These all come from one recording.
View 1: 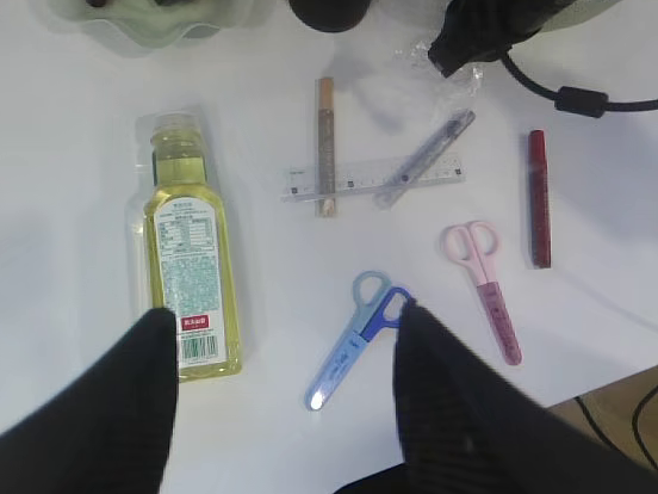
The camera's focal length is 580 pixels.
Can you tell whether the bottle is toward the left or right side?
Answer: Left
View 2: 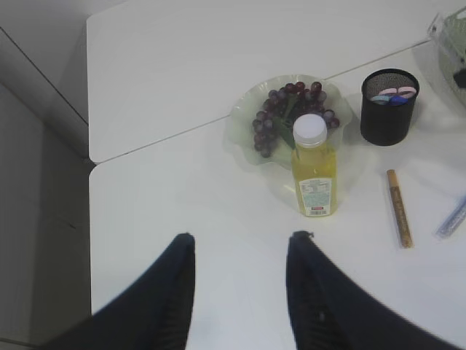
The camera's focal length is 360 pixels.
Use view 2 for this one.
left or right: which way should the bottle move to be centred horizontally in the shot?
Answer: Left
